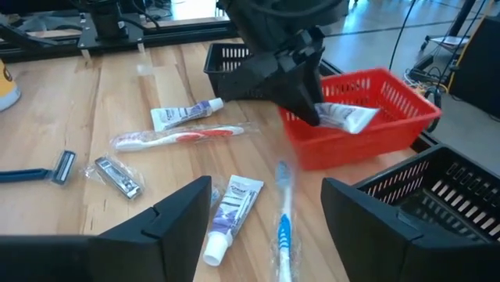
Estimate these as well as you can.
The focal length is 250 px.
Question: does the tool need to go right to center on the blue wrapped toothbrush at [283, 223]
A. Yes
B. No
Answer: A

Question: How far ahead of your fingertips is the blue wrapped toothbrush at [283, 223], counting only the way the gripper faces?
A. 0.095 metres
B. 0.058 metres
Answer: A

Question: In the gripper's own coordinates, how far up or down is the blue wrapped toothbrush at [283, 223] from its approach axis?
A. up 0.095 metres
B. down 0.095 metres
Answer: B

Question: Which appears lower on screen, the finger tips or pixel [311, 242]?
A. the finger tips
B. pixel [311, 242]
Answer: B

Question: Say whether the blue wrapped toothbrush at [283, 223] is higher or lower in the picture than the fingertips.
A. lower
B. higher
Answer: A

